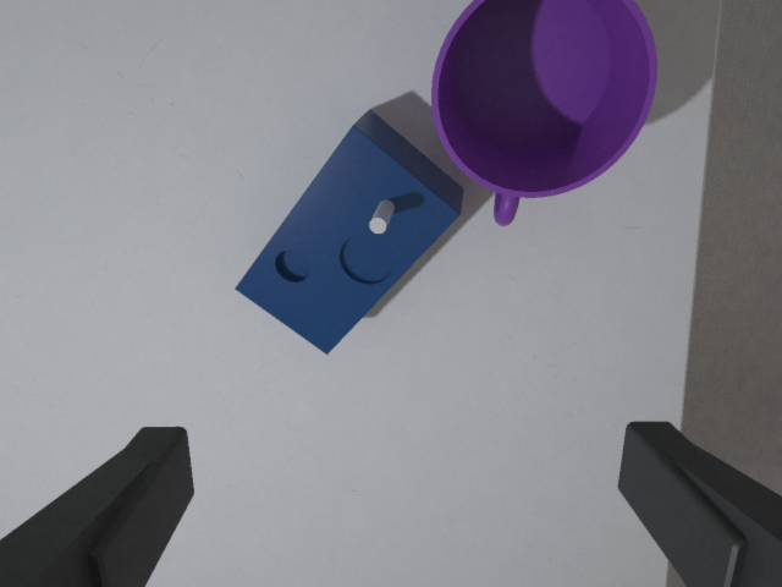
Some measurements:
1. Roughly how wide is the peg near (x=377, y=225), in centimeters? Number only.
0.9
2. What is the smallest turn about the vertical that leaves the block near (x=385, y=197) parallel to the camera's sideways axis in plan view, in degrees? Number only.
52
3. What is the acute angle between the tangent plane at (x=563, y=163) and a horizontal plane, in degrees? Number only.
89
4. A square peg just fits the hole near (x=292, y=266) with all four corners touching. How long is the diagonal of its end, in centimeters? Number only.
2.4
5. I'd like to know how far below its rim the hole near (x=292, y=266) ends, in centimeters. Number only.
0.7
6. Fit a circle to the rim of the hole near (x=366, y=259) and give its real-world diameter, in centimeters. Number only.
3.5
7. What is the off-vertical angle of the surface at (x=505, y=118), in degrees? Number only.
90
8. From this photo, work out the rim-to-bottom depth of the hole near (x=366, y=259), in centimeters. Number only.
0.4
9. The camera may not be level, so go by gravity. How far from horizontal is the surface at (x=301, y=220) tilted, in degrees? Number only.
0
